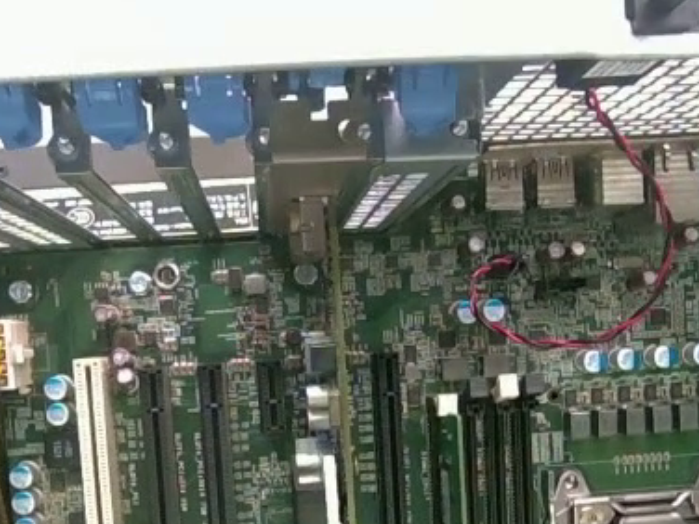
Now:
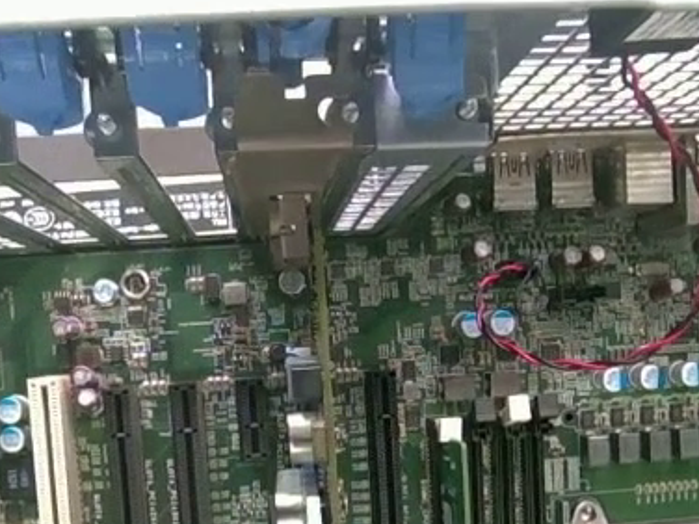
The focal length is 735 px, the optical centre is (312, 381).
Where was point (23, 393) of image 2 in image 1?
[67, 372]
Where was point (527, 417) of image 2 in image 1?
[515, 394]
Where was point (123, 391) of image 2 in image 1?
[156, 371]
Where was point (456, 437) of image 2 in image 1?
[453, 411]
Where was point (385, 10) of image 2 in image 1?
[389, 61]
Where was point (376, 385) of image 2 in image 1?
[381, 366]
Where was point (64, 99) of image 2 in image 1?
[135, 121]
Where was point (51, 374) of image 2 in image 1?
[93, 355]
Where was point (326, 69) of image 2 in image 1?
[344, 95]
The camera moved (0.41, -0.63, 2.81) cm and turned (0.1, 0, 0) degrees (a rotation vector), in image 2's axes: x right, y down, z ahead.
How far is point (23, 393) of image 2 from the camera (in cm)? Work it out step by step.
Match in image 1: (67, 372)
Lens distortion: small
Corrected for the turn = (67, 372) rotated by (-0.1, 0, 0) degrees = (67, 373)
Parallax in x = 67 - 23 = 44 px
Pixels from centre = 67 - 312 = -245 px
Depth = (focal length * move right - pixels from centre * move ahead) / parallax = (735 * 0.41 - (-245) * 2.81) / 44 = (301.35 - (-688.45)) / 44 = 989.8 / 44 = 22.5 cm
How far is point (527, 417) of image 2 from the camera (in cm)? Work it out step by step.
Match in image 1: (515, 394)
Lens distortion: small
Corrected for the turn = (515, 394) rotated by (-0.1, 0, 0) degrees = (515, 395)
Parallax in y = 395 - 417 = -22 px
Pixels from centre = 395 - 381 = 14 px
Depth = (focal length * move down - pixels from centre * move ahead) / parallax = (735 * (-0.63) - 14 * 2.81) / (-22) = (-463.05 - 39.34) / (-22) = -502.39 / (-22) = 22.8 cm
